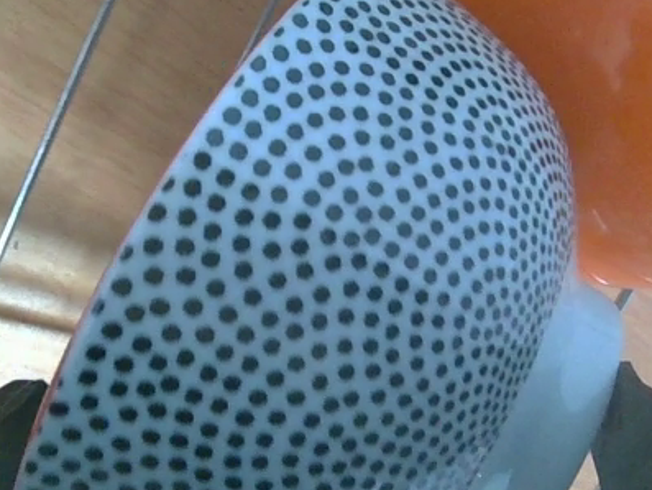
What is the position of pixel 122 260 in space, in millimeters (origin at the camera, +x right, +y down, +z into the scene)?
(-19, 1, 61)

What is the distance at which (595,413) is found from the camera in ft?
0.304

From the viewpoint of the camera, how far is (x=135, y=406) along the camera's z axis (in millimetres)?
65

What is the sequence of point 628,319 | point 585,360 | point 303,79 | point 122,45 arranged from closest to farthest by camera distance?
point 303,79
point 585,360
point 122,45
point 628,319

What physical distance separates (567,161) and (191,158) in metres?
0.065

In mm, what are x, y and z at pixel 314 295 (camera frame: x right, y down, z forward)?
(-1, 5, 67)

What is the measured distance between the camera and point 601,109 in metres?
0.123

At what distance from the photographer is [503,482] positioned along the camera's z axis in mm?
90

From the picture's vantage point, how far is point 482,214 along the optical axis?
0.077 metres

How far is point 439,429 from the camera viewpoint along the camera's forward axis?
7.7cm

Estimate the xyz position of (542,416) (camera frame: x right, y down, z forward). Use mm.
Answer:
(29, 23, 89)

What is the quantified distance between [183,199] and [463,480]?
0.171ft

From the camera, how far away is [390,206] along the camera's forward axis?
70 millimetres

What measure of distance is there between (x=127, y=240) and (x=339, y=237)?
0.069 feet

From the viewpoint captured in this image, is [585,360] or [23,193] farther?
[23,193]

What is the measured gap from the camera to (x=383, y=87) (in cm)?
7.3

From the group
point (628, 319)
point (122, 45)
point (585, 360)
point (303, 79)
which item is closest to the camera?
point (303, 79)

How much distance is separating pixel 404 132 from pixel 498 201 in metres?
0.016

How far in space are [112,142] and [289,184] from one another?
0.324ft

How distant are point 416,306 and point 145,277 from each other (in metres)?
0.029

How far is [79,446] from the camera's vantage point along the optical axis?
0.214 ft

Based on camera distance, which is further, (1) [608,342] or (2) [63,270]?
(2) [63,270]
